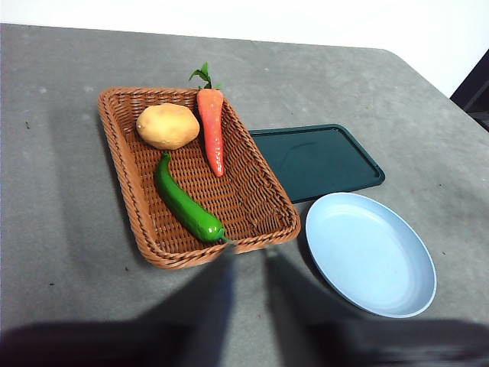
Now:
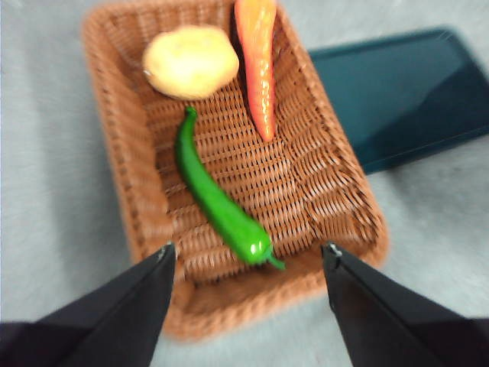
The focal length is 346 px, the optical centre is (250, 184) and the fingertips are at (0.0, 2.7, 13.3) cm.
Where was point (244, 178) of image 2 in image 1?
[203, 197]
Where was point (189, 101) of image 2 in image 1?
[165, 150]
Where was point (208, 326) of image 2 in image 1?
[180, 260]
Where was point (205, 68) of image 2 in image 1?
[178, 126]
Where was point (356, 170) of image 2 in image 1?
[277, 185]
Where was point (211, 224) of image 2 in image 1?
[179, 222]
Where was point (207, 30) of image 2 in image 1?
[179, 106]
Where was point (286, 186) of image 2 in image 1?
[232, 204]
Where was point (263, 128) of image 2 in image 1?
[216, 166]
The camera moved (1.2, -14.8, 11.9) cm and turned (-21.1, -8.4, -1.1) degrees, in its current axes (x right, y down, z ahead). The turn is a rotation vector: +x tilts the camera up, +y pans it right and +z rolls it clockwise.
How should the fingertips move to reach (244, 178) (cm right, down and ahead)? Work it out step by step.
Match in image 1: (203, 197)
Lens distortion: small
Without the rotation = (203, 197) rotated by (21.1, 8.4, 1.1) degrees = (254, 65)
Parallax in y = 65 - 178 = -113 px
Pixels from centre = 65 - 184 = -119 px
Depth = (focal length * move down - pixels from centre * move ahead) / parallax = (346 * (-14.8) - (-119) * 11.9) / (-113) = (-5120.8 - (-1416.1)) / (-113) = -3704.7 / (-113) = 32.8 cm
Right of the camera = (x - centre x) * depth / focal length = (244 - 250) * 32.8 / 346 = -0.6 cm
Down from the camera = (y - centre y) * depth / focal length = (178 - 184) * 32.8 / 346 = -0.6 cm
Offset = (right, down, depth) - fingertips = (-0.6, -0.6, 32.8) - (0.0, 2.7, 13.3) = (-0.6, -3.3, 19.5) cm
Is that point where the fingertips would close? no
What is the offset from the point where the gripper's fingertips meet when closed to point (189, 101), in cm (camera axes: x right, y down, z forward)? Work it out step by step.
Match in image 1: (165, 150)
Lens distortion: small
Without the rotation = (165, 150) rotated by (21.1, 8.4, 1.1) degrees = (213, 11)
Parallax in y = 11 - 101 = -90 px
Pixels from centre = 11 - 184 = -173 px
Depth = (focal length * move down - pixels from centre * move ahead) / parallax = (346 * (-14.8) - (-173) * 11.9) / (-90) = (-5120.8 - (-2058.7)) / (-90) = -3062.1 / (-90) = 34.0 cm
Right of the camera = (x - centre x) * depth / focal length = (189 - 250) * 34.0 / 346 = -6.0 cm
Down from the camera = (y - centre y) * depth / focal length = (101 - 184) * 34.0 / 346 = -8.2 cm
Offset = (right, down, depth) - fingertips = (-6.0, -8.2, 34.0) - (0.0, 2.7, 13.3) = (-6.0, -10.9, 20.7) cm
Is that point where the fingertips would close? no
